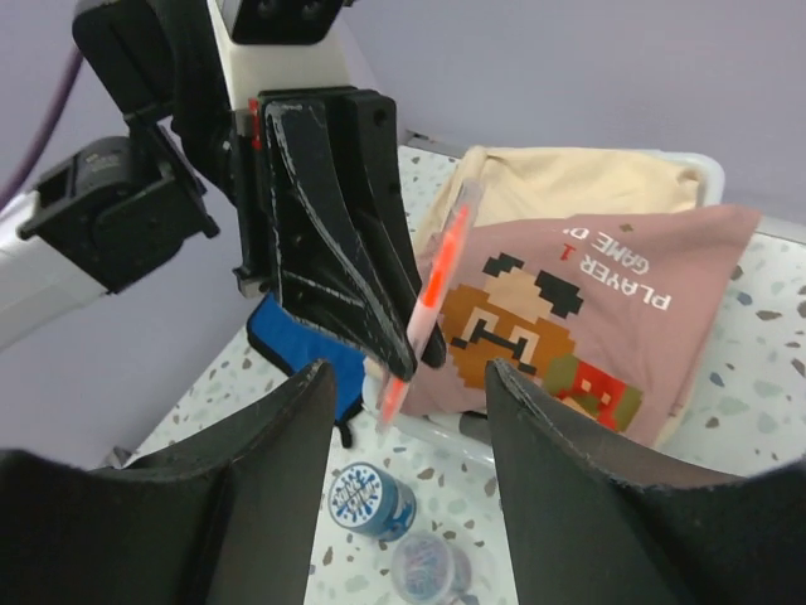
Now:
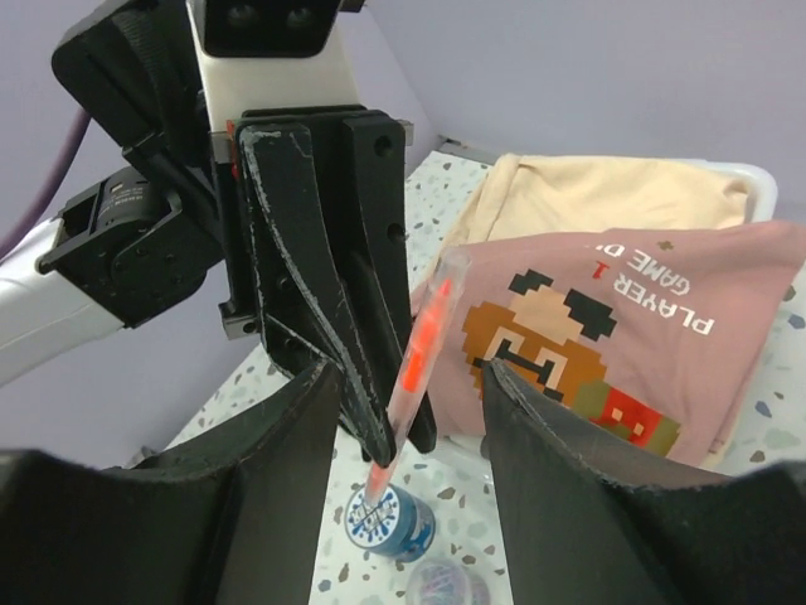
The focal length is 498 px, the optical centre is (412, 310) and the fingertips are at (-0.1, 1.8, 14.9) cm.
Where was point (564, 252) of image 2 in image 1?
[534, 236]
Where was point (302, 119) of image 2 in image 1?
[313, 96]
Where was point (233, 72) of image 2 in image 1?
[253, 57]
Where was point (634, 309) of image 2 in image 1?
[599, 288]
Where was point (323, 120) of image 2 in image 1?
[328, 97]
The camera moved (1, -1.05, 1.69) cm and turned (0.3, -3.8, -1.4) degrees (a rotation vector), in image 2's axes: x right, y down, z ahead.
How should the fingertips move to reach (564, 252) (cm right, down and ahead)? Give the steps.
Same point in image 1: (534, 236)
Lens distortion: small
Corrected for the turn = (534, 236) rotated by (-0.3, 3.8, 1.4) degrees = (571, 241)
Disparity in y = 241 − 252 = -11 px
Pixels from centre = 241 − 310 = -69 px
Depth = (focal length × move down − pixels from centre × move ahead) / disparity = (498 × (-1.05) − (-69) × 1.69) / (-11) = (-522.9 − (-116.61)) / (-11) = -406.29 / (-11) = 36.9 cm
Right of the camera = (x − centre x) × depth / focal length = (564 − 412) × 36.9 / 498 = 11.3 cm
Down from the camera = (y − centre y) × depth / focal length = (252 − 310) × 36.9 / 498 = -4.3 cm
Offset = (right, down, depth) − fingertips = (11.3, -4.3, 36.9) − (-0.1, 1.8, 14.9) = (11.4, -6.1, 22.0) cm
Would closing now pinch that exact spot? no
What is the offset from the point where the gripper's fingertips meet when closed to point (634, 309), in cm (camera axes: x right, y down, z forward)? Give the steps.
Same point in image 1: (599, 288)
Lens distortion: small
Corrected for the turn = (599, 288) rotated by (-0.3, 3.8, 1.4) degrees = (638, 295)
Disparity in y = 295 − 309 = -14 px
Pixels from centre = 295 − 310 = -15 px
Depth = (focal length × move down − pixels from centre × move ahead) / disparity = (498 × (-1.05) − (-15) × 1.69) / (-14) = (-522.9 − (-25.35)) / (-14) = -497.55 / (-14) = 35.5 cm
Right of the camera = (x − centre x) × depth / focal length = (634 − 412) × 35.5 / 498 = 15.8 cm
Down from the camera = (y − centre y) × depth / focal length = (309 − 310) × 35.5 / 498 = -0.1 cm
Offset = (right, down, depth) − fingertips = (15.8, -0.1, 35.5) − (-0.1, 1.8, 14.9) = (15.9, -1.9, 20.6) cm
Would closing now pinch that exact spot? no
